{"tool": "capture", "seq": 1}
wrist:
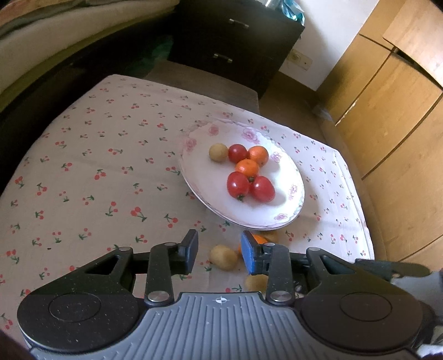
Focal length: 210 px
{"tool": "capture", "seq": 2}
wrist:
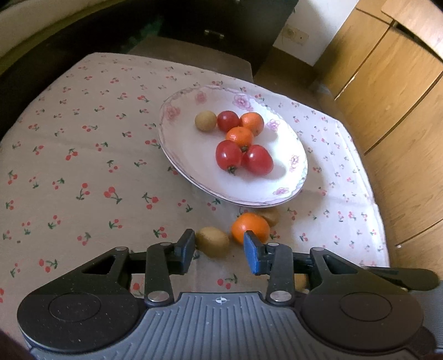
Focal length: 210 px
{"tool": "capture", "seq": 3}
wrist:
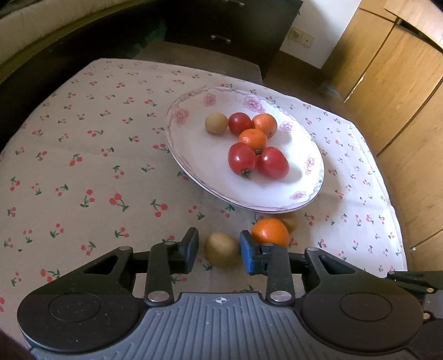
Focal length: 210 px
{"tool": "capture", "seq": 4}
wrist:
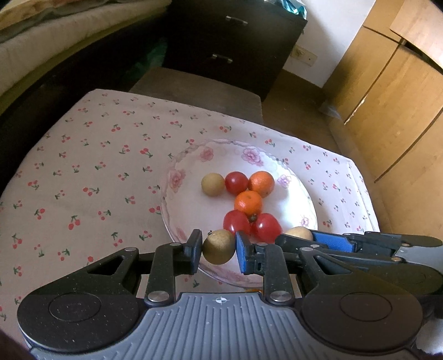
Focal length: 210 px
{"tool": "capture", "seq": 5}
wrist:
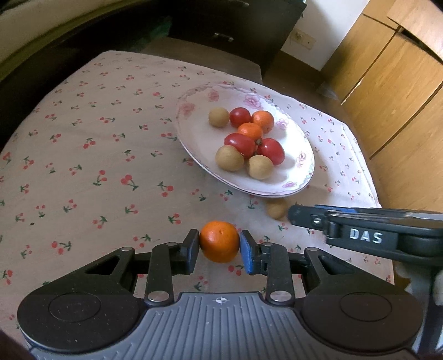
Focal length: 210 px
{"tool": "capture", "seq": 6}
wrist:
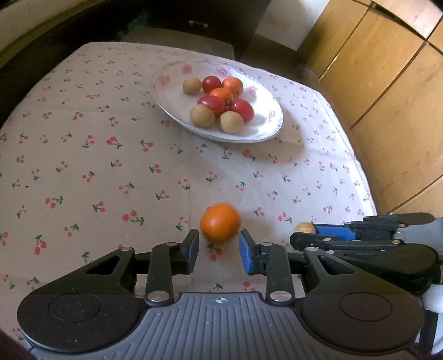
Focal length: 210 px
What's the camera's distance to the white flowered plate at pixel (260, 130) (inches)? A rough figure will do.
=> 10
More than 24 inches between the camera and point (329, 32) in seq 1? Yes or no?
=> Yes.
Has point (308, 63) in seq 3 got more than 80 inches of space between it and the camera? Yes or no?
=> No.
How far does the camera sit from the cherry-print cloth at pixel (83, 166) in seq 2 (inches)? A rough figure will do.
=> 7
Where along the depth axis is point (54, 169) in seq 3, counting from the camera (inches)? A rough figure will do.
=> 6
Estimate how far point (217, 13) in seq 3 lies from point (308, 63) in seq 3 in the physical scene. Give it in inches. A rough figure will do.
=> 31
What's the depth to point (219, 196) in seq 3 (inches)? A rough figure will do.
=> 6
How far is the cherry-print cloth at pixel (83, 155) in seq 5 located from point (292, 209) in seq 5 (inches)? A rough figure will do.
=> 9
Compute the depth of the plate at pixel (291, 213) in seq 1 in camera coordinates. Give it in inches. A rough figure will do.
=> 10
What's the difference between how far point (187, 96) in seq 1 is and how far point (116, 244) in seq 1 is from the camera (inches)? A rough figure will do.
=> 8
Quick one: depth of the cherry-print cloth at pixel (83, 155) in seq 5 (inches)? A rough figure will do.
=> 7
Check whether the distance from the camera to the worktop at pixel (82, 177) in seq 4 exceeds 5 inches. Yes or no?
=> Yes.
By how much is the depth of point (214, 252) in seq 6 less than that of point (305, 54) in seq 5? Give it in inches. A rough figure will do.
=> 37
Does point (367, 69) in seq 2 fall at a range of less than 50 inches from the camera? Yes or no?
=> Yes.
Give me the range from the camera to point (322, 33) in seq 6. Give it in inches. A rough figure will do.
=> 36
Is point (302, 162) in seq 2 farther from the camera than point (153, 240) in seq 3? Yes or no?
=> Yes.
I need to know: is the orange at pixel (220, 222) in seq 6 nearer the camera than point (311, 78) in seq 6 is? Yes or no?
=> Yes.
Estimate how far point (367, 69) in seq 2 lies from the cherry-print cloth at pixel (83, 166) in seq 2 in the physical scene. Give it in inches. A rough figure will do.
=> 46
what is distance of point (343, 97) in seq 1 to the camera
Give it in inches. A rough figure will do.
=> 40
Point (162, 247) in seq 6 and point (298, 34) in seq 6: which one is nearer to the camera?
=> point (162, 247) in seq 6
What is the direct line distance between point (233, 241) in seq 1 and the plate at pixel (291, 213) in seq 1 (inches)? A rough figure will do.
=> 3
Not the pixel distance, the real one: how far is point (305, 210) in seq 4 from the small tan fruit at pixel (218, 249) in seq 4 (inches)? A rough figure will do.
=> 6
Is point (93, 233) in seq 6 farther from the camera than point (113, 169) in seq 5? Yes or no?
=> No.
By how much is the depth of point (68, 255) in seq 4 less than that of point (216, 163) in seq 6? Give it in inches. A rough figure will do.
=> 3
